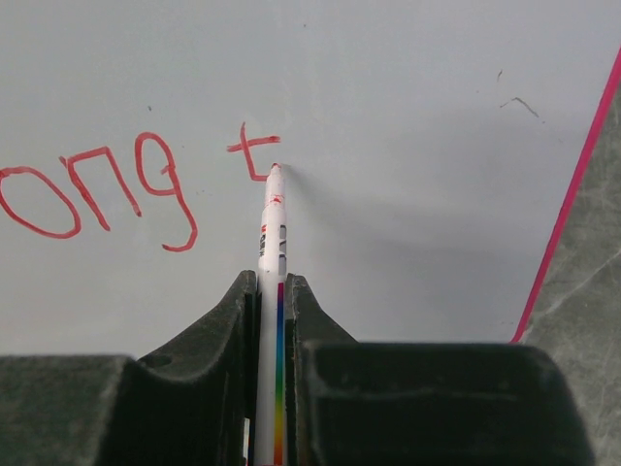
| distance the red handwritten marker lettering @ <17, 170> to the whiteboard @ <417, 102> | 180 millimetres |
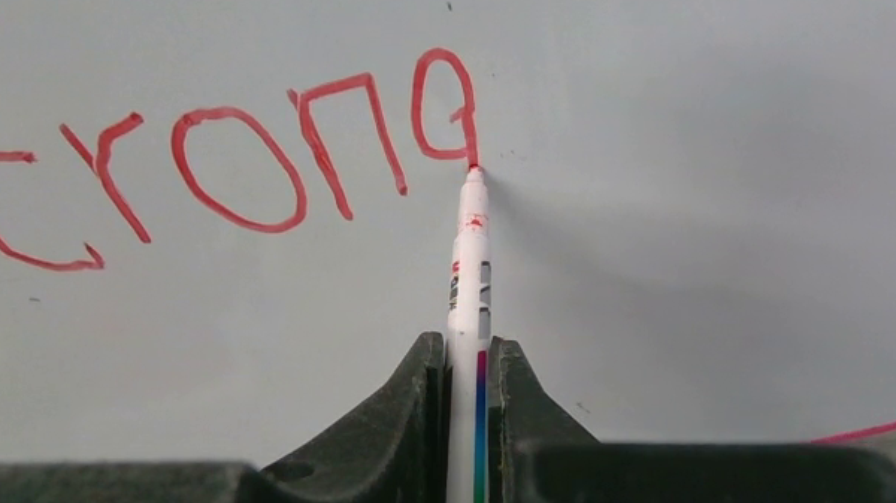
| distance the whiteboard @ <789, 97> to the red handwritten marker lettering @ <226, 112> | 158 millimetres |
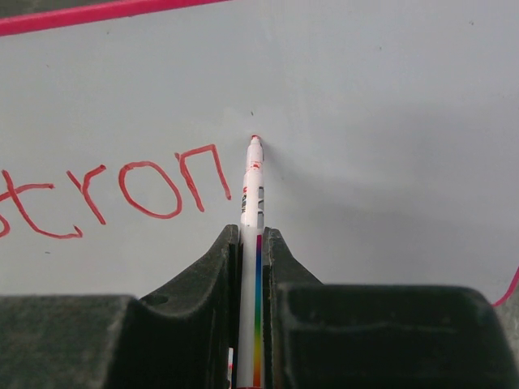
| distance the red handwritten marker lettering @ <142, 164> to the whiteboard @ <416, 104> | 154 millimetres |
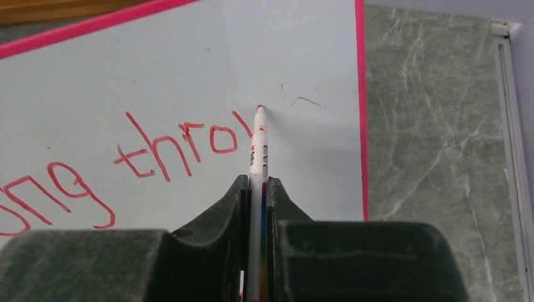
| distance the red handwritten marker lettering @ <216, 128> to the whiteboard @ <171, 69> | 48 millimetres |
